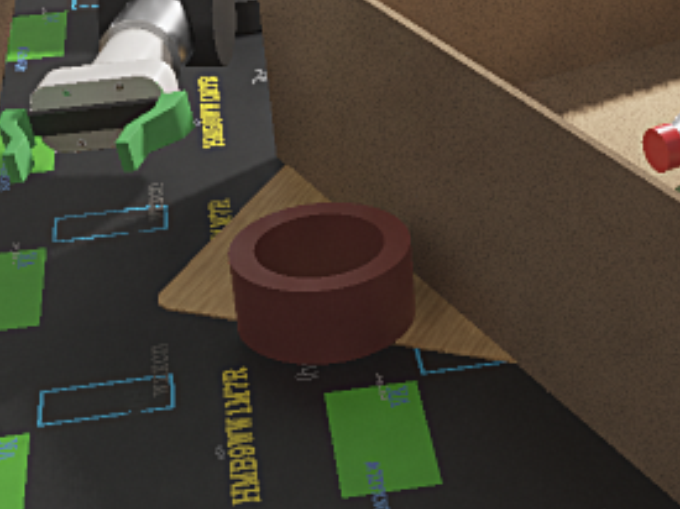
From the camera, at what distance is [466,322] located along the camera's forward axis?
106.0 cm

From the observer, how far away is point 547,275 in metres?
0.954

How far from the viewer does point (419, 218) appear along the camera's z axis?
3.558 ft

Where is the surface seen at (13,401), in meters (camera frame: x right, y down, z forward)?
(-0.181, 0.082, 1.034)

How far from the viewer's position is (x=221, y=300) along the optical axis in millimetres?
1108

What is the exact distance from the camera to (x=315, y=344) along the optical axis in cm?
102.9

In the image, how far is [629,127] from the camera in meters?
1.265

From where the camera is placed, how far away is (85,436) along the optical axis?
3.272 ft

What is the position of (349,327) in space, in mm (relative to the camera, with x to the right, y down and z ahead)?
(6, 41, 1026)

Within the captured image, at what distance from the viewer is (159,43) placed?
3.845 ft

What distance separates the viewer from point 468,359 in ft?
3.374
